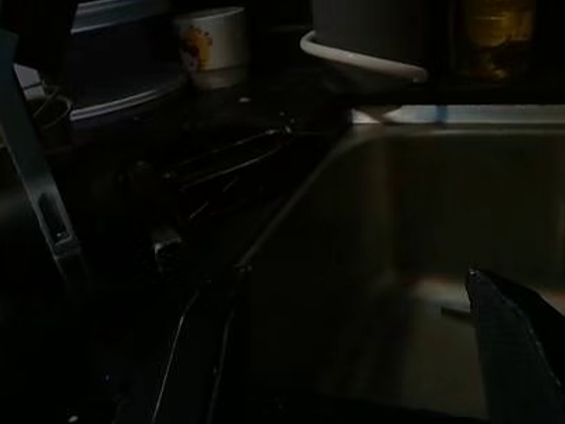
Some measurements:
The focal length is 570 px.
The spot at pixel (39, 236) lies at roughly 0.20 m from the camera.
The distance between the lens and the spot at pixel (346, 14) is 0.52 m.
From the spot at pixel (370, 31) to the spot at pixel (374, 378) it is 0.31 m.
